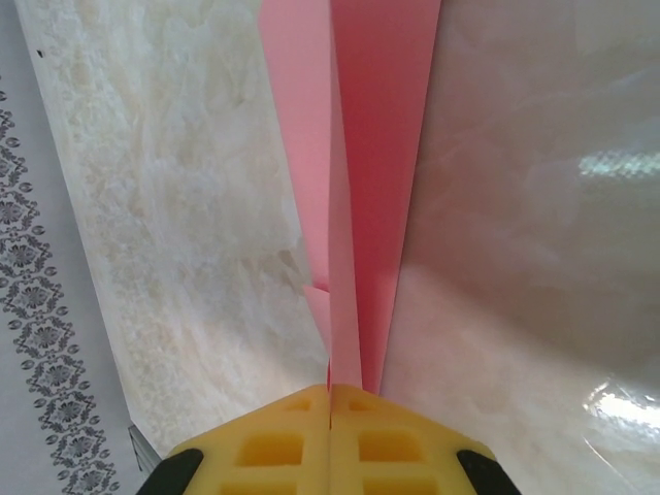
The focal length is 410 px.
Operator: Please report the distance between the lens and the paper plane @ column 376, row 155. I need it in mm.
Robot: Depth: 112 millimeters.
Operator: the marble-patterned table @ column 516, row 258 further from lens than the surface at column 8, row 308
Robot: No.
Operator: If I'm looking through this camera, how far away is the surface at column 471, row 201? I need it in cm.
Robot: 10.2 centimeters from the camera.
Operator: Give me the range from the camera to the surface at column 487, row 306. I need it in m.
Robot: Around 0.106 meters.
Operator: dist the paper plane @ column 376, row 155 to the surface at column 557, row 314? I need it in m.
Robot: Best guess: 0.060 meters.
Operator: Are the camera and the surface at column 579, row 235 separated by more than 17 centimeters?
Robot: No.
